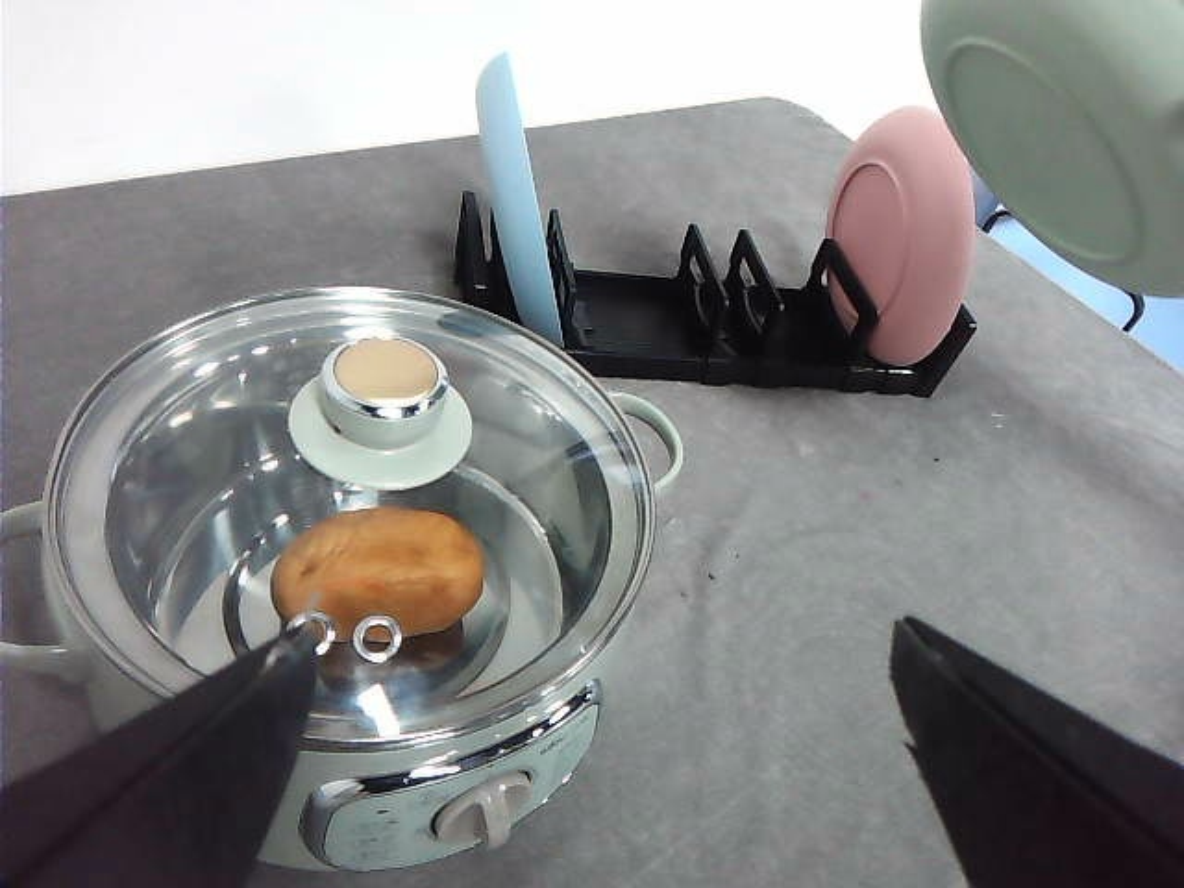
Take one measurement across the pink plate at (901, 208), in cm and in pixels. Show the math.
Actual span ~ 19.4 cm
Opposite edges: (900, 110), (900, 365)
Span in pixels = 365 - 110 = 255 px
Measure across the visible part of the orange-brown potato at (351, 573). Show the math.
Actual span ~ 9.2 cm
Opposite edges: (273, 578), (482, 566)
Span in pixels = sqrt((482 - 273)**2 + (578 - 566)**2) = 209 px
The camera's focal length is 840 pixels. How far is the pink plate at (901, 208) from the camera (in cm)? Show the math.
Depth = focal length * actual span / span in pixels = 840 * 19.4 / 255 = 63.9 cm
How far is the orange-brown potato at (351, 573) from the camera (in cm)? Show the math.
Depth = focal length * actual span / span in pixels = 840 * 9.2 / 209 = 37.0 cm
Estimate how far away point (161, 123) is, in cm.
68.0
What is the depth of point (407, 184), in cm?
78.1
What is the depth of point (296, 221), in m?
0.700
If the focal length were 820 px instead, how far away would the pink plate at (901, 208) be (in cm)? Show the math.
Depth = focal length * actual span / span in pixels = 820 * 19.4 / 255 = 62.4 cm
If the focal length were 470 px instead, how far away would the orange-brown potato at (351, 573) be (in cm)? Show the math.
Depth = focal length * actual span / span in pixels = 470 * 9.2 / 209 = 20.7 cm
